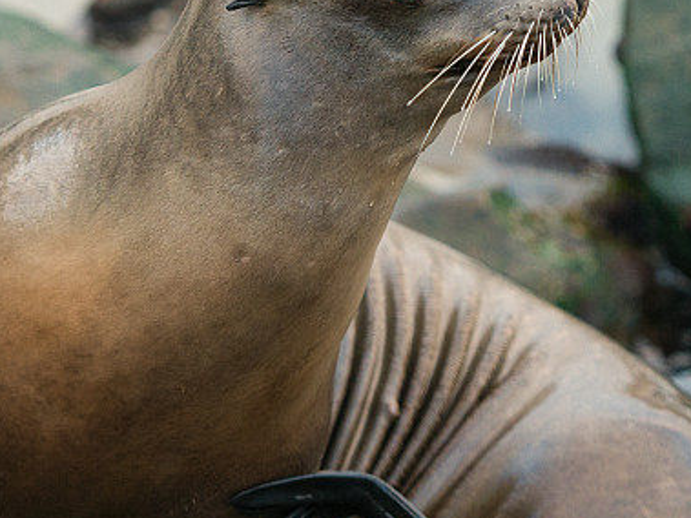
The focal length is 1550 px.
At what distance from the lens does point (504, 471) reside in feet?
12.3

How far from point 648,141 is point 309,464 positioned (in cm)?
453

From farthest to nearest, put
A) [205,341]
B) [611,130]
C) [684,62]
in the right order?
[611,130] > [684,62] > [205,341]

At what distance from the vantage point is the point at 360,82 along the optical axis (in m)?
2.86

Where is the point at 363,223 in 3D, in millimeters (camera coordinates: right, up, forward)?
(35, 68, 2958)

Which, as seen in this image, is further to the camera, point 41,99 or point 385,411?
point 41,99

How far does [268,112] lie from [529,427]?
1.30m

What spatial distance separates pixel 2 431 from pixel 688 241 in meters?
4.83

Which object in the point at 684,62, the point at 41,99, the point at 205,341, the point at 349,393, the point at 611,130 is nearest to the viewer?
the point at 205,341

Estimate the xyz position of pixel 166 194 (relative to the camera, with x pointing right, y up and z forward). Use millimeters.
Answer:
(-335, 121, 2926)

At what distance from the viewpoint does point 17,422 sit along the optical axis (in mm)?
3056

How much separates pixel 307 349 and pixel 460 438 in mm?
878

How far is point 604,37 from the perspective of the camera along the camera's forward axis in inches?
407

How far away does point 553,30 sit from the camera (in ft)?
9.36

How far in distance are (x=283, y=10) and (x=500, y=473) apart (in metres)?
1.42

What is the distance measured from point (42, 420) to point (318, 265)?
0.62m

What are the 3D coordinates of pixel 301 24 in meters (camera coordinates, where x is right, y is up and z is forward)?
(-0.08, 0.43, 2.85)

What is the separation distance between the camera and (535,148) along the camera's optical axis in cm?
818

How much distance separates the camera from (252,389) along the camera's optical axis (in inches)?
120

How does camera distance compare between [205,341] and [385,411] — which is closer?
[205,341]

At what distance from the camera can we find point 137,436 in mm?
3033

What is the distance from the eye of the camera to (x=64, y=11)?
11457 millimetres

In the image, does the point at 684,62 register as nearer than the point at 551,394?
No
